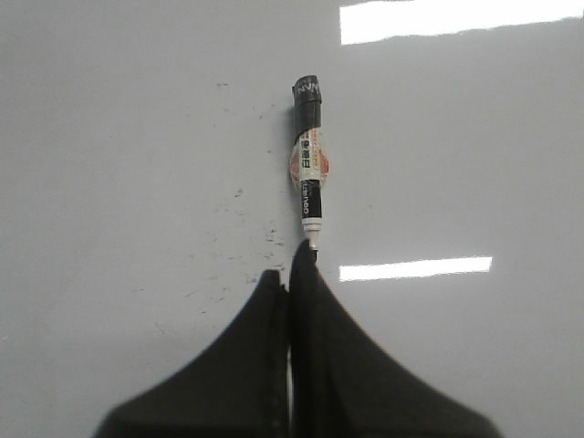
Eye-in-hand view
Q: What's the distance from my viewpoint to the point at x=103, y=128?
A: 0.361 m
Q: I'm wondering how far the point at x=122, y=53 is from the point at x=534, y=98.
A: 0.334 m
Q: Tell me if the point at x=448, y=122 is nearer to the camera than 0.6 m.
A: Yes
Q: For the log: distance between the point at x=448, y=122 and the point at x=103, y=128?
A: 0.274 m
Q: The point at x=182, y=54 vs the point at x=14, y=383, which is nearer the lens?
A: The point at x=14, y=383
